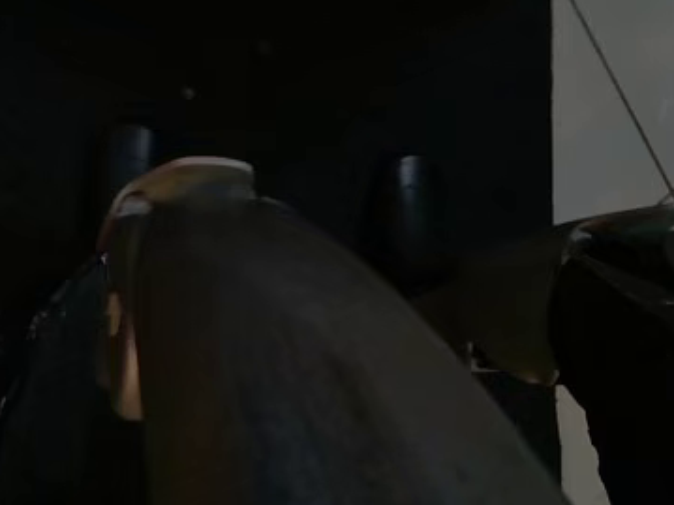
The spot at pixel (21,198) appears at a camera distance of 564 millimeters.
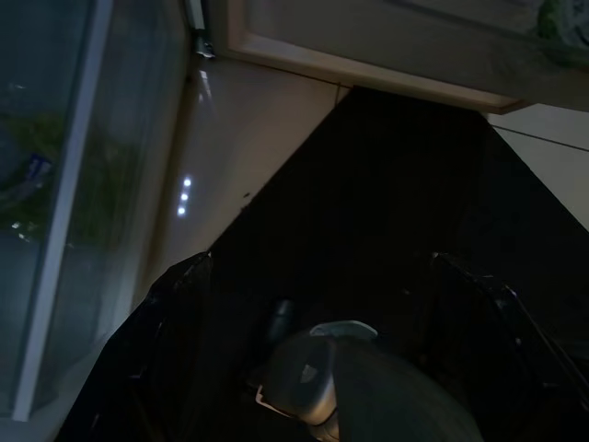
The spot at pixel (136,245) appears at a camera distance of 512 millimeters.
